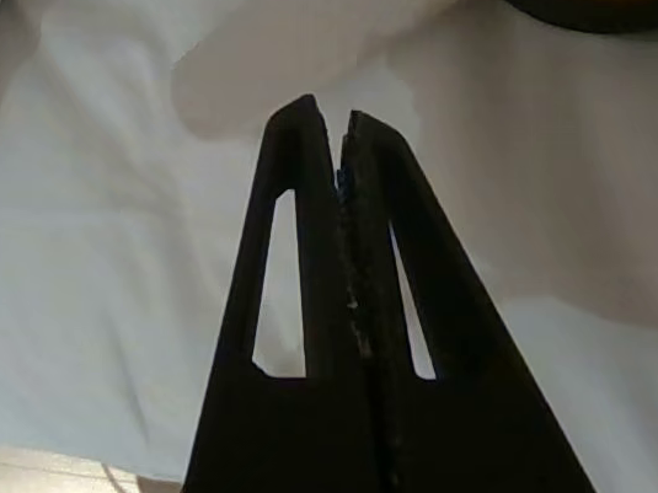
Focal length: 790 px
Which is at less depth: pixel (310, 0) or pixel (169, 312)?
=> Pixel (310, 0) is closer to the camera.
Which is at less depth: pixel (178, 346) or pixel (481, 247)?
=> Pixel (481, 247) is closer to the camera.
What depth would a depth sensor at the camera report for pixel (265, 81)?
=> Roughly 158 mm from the viewpoint.
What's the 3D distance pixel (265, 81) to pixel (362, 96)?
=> Somewhere around 20 mm.
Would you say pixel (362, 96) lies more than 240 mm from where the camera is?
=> Nope.
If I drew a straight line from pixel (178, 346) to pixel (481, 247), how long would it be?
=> It's about 95 mm.
